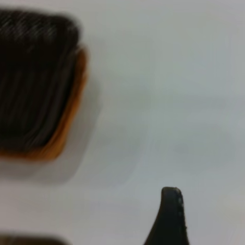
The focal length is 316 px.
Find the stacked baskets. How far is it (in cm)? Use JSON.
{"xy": [20, 78], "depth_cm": 52.4}
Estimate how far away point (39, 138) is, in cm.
38.9
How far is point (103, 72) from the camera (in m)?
0.568
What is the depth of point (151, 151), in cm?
49.8
